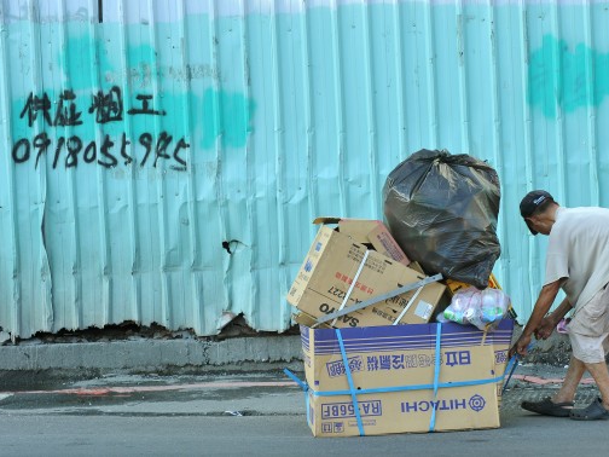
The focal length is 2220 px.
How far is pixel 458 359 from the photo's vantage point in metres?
13.2

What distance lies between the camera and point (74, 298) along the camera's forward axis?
60.9 ft

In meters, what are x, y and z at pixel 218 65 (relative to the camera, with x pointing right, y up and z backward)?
(-0.72, 1.35, -18.44)

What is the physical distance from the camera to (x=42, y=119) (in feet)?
60.5

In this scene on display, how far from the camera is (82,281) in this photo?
18532 mm

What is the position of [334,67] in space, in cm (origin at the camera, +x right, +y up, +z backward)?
(25, 134, -1844)

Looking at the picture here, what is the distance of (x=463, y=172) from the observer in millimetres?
13555

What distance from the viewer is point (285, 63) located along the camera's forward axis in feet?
60.7

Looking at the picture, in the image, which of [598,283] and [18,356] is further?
[18,356]

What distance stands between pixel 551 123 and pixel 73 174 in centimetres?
401

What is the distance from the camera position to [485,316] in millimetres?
12960

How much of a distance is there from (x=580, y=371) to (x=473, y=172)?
1678mm

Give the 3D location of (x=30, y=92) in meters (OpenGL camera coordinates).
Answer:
(-2.27, 1.13, -18.41)

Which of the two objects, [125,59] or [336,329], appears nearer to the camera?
[336,329]

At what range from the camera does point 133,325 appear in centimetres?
1875

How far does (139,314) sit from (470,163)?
5485 mm

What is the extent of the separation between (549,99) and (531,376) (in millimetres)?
2516

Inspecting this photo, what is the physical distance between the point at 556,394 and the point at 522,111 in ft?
14.0

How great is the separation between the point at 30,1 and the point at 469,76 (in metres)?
3.70

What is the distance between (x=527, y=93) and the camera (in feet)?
61.0

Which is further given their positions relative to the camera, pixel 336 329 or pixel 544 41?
pixel 544 41
